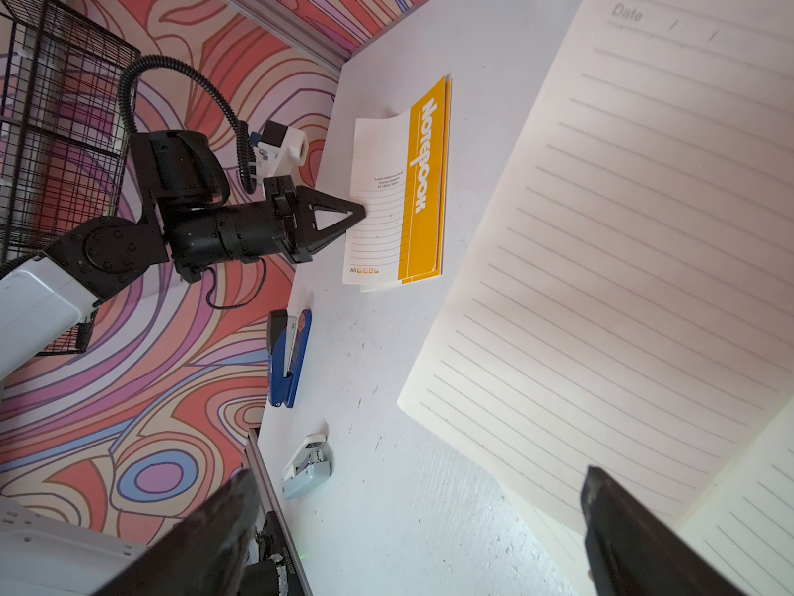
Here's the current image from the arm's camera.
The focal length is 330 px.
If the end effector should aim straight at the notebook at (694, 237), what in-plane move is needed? 105 mm to the right, then 49 mm up.
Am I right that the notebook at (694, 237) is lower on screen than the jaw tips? No.
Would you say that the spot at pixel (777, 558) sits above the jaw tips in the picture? No.
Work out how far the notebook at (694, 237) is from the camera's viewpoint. 130 mm.
